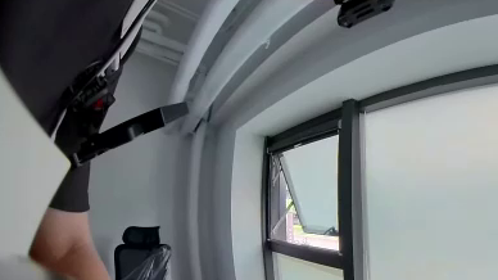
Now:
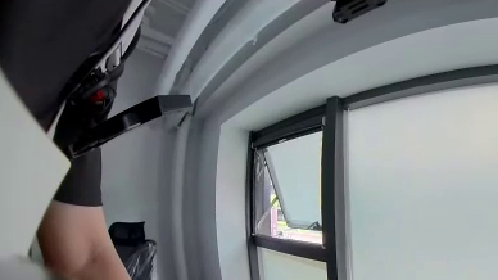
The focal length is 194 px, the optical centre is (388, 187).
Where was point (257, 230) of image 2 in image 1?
[272, 235]
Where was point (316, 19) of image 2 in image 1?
[328, 21]
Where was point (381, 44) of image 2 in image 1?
[399, 42]
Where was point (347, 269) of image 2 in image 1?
[364, 276]
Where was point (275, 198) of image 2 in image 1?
[291, 203]
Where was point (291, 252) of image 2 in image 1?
[307, 258]
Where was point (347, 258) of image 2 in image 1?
[364, 265]
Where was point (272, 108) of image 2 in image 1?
[287, 112]
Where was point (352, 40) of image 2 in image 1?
[365, 41]
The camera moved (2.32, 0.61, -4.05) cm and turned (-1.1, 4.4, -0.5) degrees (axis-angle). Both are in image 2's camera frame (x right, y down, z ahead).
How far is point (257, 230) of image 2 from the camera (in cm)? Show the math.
In image 1: (272, 235)
Lens distortion: too large to triangulate
Depth ≈ 136.5 cm
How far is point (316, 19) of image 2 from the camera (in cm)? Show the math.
In image 1: (328, 21)
Lens distortion: too large to triangulate
Depth ≈ 69.3 cm
